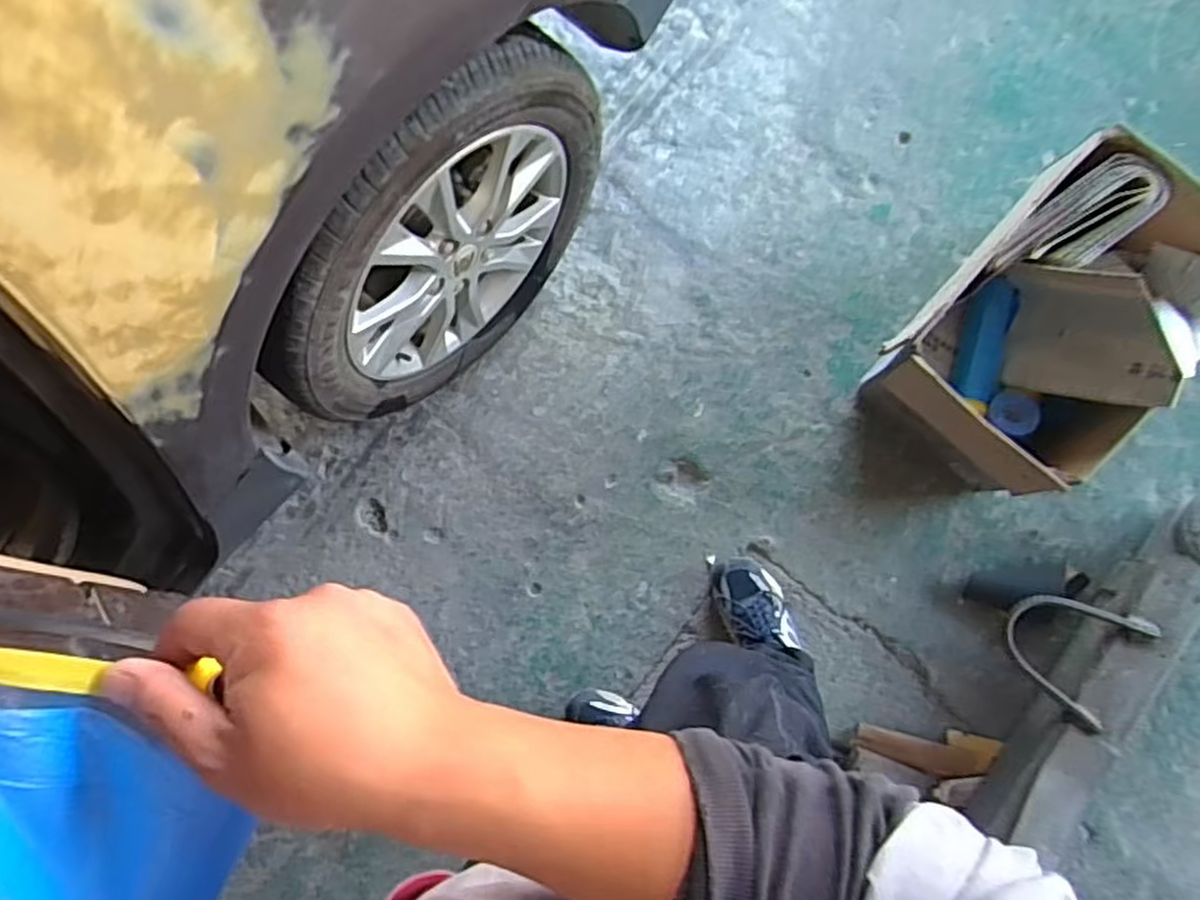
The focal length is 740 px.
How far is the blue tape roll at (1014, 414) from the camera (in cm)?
111.4
